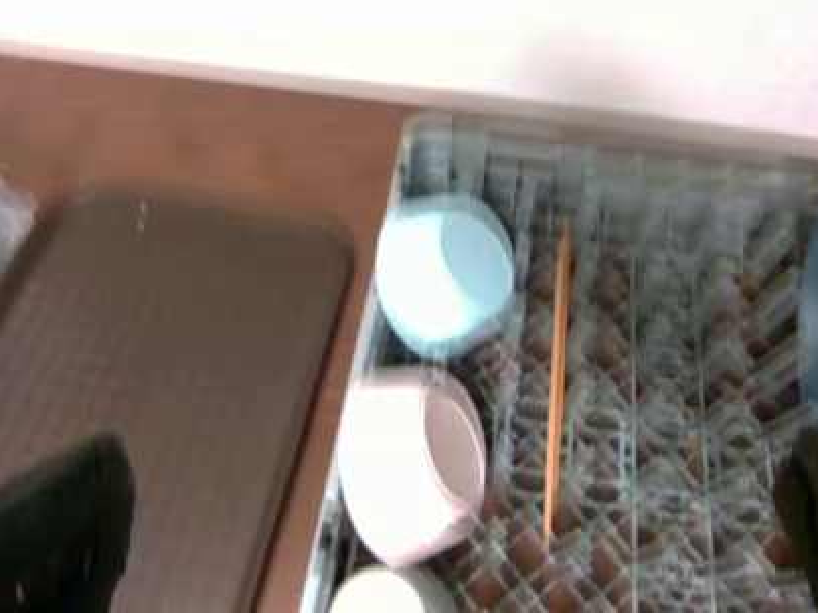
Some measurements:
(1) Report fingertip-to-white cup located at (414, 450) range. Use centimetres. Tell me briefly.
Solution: Roughly 32.3 cm.
